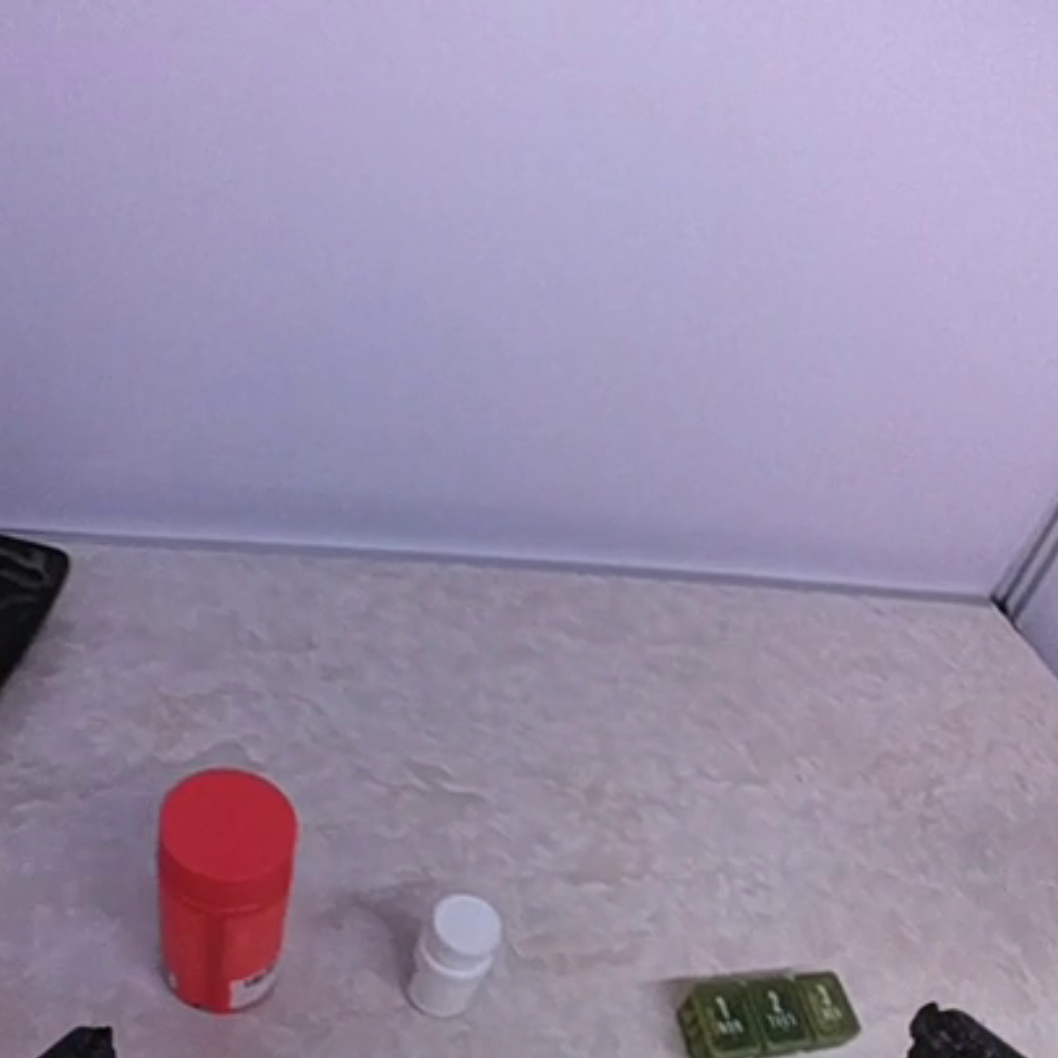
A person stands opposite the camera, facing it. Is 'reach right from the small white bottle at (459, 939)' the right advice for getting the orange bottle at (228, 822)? yes
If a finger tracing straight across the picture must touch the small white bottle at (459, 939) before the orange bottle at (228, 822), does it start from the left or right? right
